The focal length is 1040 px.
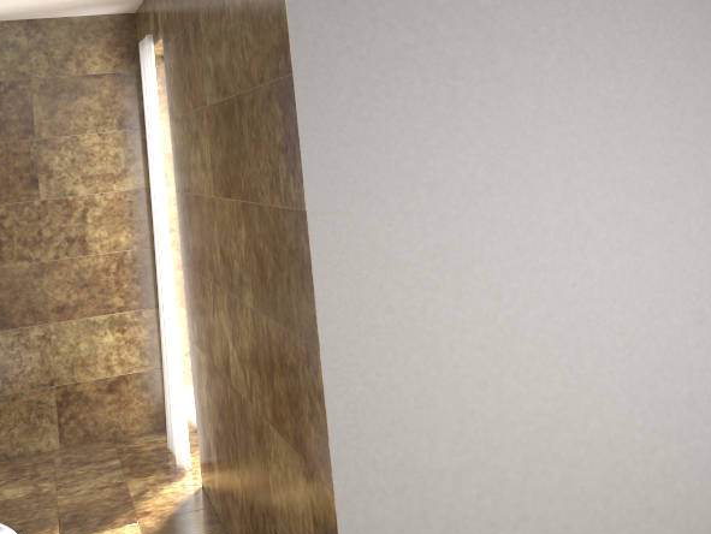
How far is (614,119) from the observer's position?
2967mm

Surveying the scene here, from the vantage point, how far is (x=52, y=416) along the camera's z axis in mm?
6335

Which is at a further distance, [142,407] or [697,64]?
[142,407]

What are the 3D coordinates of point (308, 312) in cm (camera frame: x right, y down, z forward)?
(-12, 11, 284)

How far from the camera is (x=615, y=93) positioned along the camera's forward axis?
2.96 metres

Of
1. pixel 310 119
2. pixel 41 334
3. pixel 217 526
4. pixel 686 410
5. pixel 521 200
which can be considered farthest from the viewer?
pixel 41 334

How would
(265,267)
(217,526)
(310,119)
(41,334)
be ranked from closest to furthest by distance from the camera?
(310,119) → (265,267) → (217,526) → (41,334)

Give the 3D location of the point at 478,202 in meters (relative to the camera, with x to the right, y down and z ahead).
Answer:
(0.34, -0.18, 2.86)

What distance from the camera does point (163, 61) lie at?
6116 mm

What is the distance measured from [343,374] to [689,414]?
105 centimetres

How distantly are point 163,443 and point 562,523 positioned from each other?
3631mm

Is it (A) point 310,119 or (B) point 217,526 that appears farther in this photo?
(B) point 217,526

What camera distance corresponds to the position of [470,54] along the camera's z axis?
9.26 ft

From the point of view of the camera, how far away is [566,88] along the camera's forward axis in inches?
115

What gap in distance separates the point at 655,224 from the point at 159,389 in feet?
13.5

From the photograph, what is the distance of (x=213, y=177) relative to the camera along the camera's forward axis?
13.4 ft

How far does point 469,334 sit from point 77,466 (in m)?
3.69

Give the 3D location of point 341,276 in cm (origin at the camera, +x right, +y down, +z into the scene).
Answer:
(-4, 2, 277)

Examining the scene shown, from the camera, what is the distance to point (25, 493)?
5.61 metres

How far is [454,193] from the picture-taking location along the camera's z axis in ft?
9.32

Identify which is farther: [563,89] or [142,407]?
[142,407]

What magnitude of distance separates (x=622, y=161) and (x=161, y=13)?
2.86 metres

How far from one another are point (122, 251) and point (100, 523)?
5.95 ft
